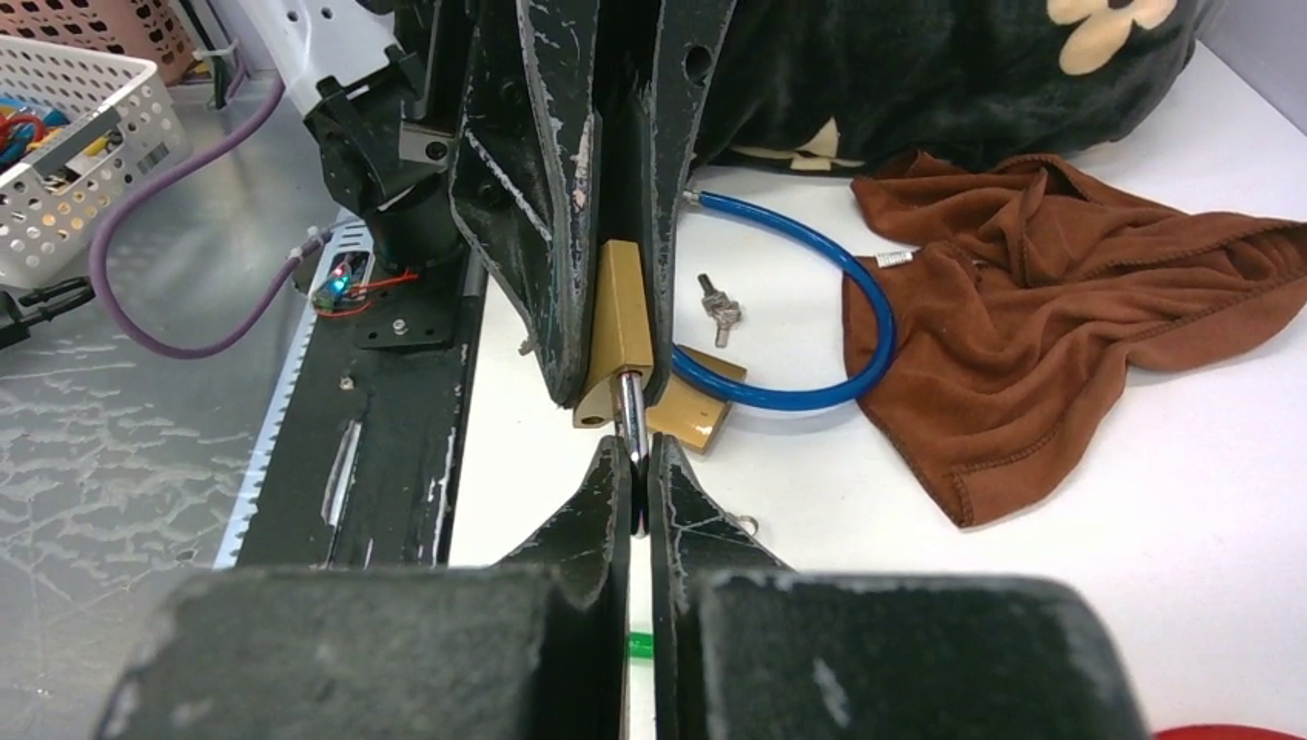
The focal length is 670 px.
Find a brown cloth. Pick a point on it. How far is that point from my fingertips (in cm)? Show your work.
Where the fingertips would meet: at (643, 447), depth ≈ 15.0 cm
Brown cloth: at (1068, 284), depth ≈ 45.7 cm
Forward = object depth − fingertip depth = 45.7 − 15.0 = 30.7 cm
Right of the fingertips ≈ 29.1 cm
Down from the fingertips ≈ -7.8 cm
Distance = √(forward² + right² + down²) = √(30.7² + 29.1² + (-7.8)²) = 43.0 cm
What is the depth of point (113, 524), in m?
0.39
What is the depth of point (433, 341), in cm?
45.7
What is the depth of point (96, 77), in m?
0.58
